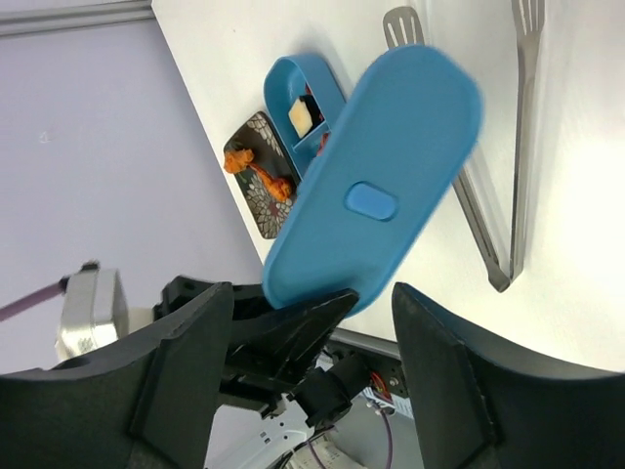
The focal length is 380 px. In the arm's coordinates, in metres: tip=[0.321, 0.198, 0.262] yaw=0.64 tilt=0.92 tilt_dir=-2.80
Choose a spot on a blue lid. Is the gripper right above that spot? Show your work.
Blue lid: at (402, 139)
Spot straight below the gripper: (584, 136)
Gap right in the image ≈ -0.052 m
Gap up in the image ≈ 0.017 m
Image right, in the arm's axes = (cos(yaw), sin(yaw)) = (cos(0.64), sin(0.64)) = (0.802, 0.597)
Image up, in the arm's axes = (-sin(yaw), cos(yaw)) = (-0.597, 0.802)
Move = gap right × image right + gap up × image up = -0.052 × (0.802, 0.597) + 0.017 × (-0.597, 0.802) = (-0.052, -0.017) m
New position = tip + move = (0.321, 0.198) + (-0.052, -0.017) = (0.269, 0.181) m
Length of the move = √((-0.052)² + (-0.017)²) = 0.055 m
Lined up (within 0.02 m)? 0.055 ≥ 0.02, so no
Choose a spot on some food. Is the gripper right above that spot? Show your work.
Food: at (305, 114)
Spot straight below the gripper: (584, 136)
Gap right in the image ≈ -0.291 m
Gap up in the image ≈ -0.053 m, ignoring height (the point only appears above the landing spot because of the viewpoint)
Image right, in the arm's axes = (cos(yaw), sin(yaw)) = (cos(0.64), sin(0.64)) = (0.802, 0.597)
Image up, in the arm's axes = (-sin(yaw), cos(yaw)) = (-0.597, 0.802)
Move = gap right × image right + gap up × image up = -0.291 × (0.802, 0.597) + (-0.053) × (-0.597, 0.802) = (-0.202, -0.216) m
New position = tip + move = (0.321, 0.198) + (-0.202, -0.216) = (0.119, -0.018) m
Length of the move = √((-0.202)² + (-0.216)²) = 0.296 m
Lined up (within 0.02 m)? 0.296 ≥ 0.02, so no
